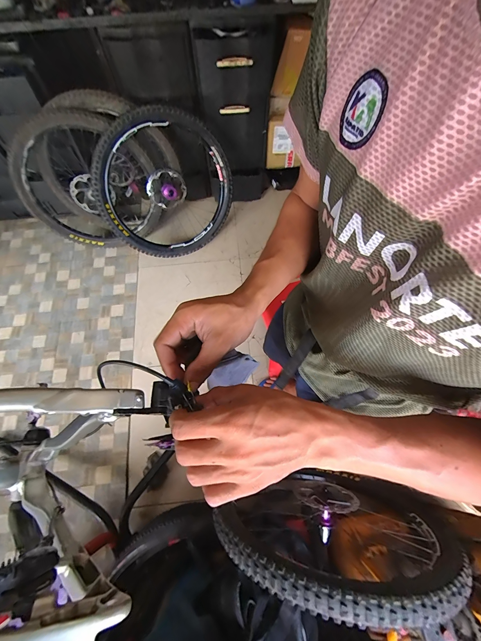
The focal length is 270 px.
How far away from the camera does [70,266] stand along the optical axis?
157.2 centimetres

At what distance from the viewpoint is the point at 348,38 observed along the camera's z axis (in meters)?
0.201

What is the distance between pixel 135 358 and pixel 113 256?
0.638 meters

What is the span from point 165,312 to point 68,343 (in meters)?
0.515

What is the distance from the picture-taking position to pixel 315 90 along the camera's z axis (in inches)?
9.60

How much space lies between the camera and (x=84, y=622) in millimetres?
203

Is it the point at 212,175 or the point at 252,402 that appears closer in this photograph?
the point at 252,402

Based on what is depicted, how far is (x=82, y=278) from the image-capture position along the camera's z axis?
5.084ft

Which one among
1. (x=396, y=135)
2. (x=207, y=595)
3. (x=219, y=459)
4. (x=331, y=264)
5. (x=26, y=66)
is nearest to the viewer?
(x=396, y=135)

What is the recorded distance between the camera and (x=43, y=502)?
0.470 m

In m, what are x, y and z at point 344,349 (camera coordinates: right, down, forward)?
(0.129, 0.036, 0.336)

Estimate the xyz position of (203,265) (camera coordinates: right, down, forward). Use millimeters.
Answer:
(-213, -316, 1541)

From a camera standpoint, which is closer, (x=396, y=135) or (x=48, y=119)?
(x=396, y=135)

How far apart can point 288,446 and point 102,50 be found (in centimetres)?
148.3

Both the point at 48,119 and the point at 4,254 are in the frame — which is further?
the point at 4,254

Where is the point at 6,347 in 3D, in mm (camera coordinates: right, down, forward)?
(-1215, 141, 1405)

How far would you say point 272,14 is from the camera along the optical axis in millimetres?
1000

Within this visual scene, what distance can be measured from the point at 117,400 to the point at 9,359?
1543 millimetres

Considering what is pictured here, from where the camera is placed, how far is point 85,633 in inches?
7.90

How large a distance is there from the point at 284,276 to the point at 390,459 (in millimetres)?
236

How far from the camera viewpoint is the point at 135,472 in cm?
117.7

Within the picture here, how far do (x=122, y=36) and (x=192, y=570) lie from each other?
1.810 m

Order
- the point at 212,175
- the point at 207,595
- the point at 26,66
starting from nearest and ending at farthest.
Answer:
the point at 207,595 < the point at 26,66 < the point at 212,175
